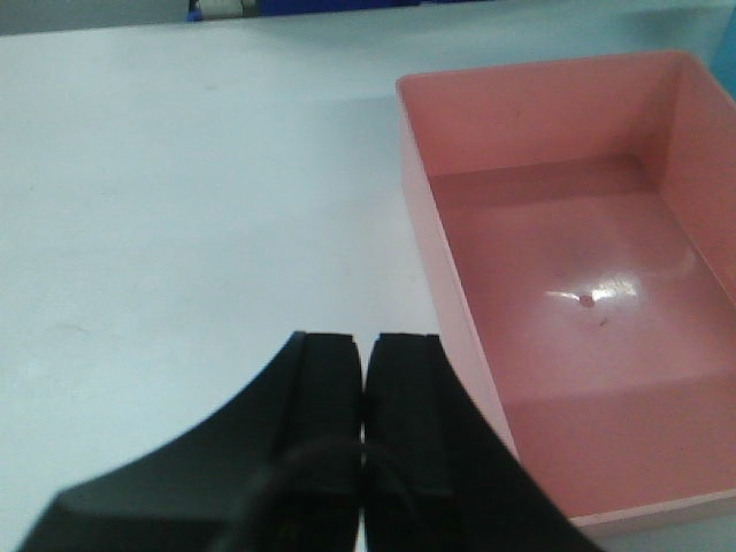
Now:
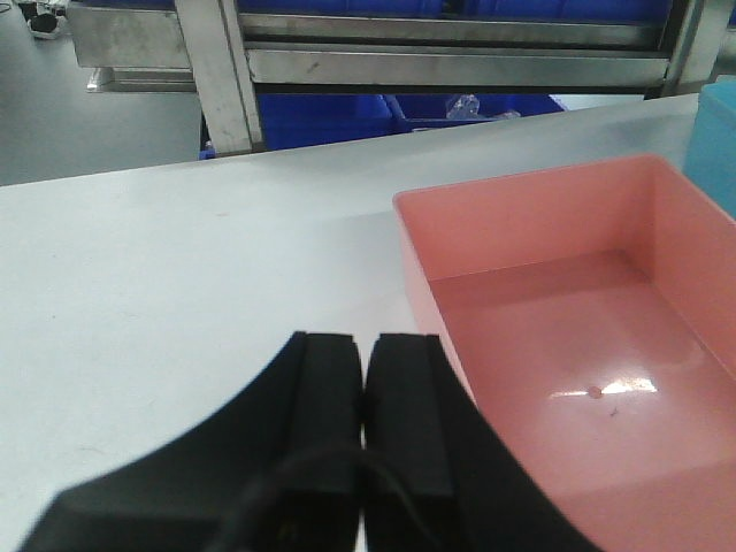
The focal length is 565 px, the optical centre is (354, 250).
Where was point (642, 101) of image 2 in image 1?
out of view
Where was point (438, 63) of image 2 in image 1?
out of view
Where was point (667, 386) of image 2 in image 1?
[659, 298]
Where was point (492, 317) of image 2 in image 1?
[491, 219]
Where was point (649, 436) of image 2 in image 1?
[635, 346]
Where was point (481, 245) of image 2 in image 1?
[487, 141]
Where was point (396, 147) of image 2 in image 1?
[403, 23]
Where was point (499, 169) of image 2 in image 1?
[514, 56]
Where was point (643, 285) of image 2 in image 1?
[650, 193]
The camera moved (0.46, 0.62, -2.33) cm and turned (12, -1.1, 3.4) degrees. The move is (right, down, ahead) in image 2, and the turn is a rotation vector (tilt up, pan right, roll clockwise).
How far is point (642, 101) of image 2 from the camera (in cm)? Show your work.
Same point in image 1: out of view, so can't triangulate
Estimated depth ≈ 71.8 cm
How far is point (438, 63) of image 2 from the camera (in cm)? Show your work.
Same point in image 1: out of view, so can't triangulate
Estimated depth ≈ 65.3 cm
